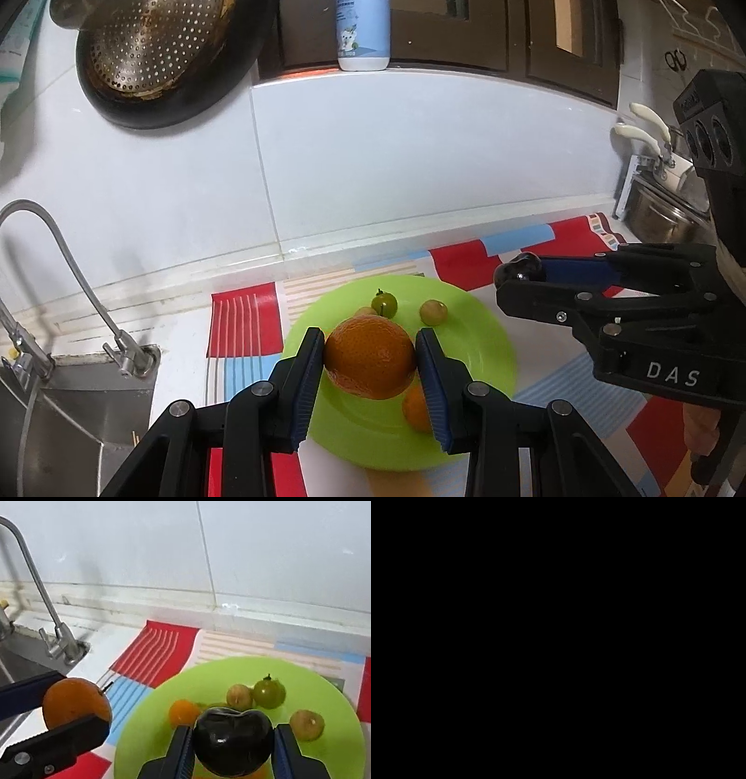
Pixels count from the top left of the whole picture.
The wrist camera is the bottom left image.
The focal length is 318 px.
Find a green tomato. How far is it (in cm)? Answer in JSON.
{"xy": [269, 692], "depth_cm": 29.3}
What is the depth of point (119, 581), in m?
0.438
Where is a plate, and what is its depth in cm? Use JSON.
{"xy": [342, 742], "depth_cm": 24.7}
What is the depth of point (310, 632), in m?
0.339
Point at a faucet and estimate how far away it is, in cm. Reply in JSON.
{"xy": [38, 582], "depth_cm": 36.5}
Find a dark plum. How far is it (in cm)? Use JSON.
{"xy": [232, 745], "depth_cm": 10.7}
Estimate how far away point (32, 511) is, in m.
0.418
